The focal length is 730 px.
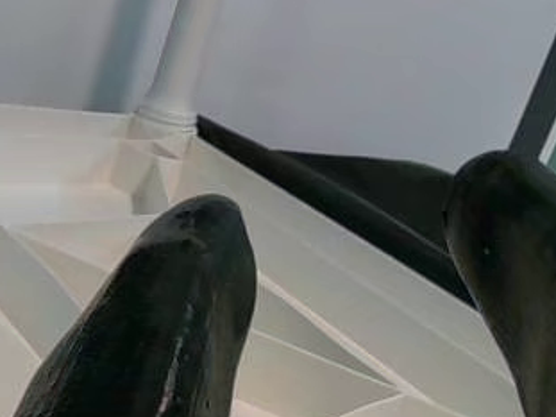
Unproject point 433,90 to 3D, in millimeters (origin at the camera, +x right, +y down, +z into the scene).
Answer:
(196, -148, 898)

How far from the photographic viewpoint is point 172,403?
6.4cm

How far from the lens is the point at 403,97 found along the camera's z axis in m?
0.88

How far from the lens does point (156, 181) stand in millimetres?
475

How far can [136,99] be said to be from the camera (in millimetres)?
666

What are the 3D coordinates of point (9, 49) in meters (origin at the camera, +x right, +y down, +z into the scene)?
(-0.216, -0.128, 0.576)

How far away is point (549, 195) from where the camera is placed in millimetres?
84

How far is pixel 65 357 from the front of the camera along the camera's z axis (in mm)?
67

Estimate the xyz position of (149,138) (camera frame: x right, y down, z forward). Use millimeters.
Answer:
(-88, -48, 498)

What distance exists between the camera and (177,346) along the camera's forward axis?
0.07 meters

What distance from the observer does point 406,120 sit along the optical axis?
895 millimetres

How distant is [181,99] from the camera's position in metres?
0.52
